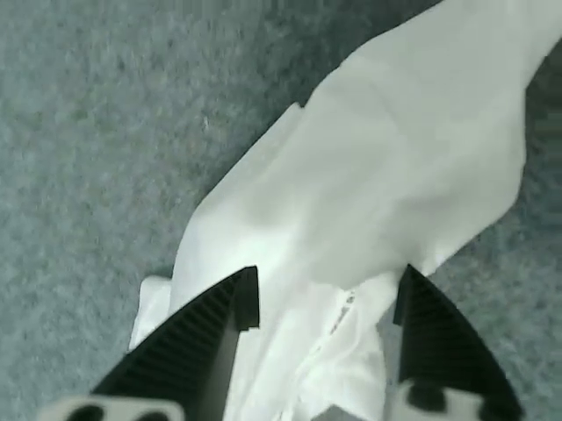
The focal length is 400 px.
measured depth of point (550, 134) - 0.15m
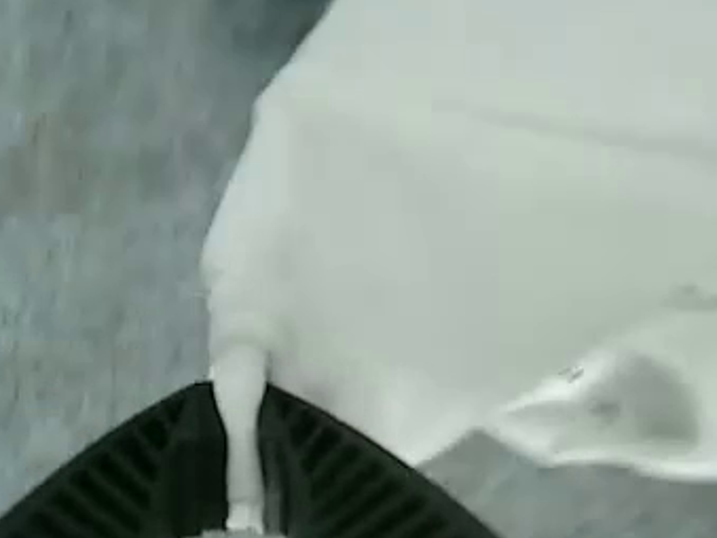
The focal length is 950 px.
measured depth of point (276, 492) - 0.12m
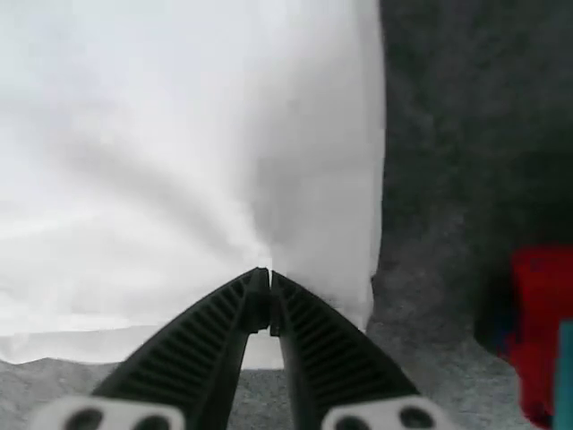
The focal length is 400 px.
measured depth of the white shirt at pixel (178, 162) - 0.11m
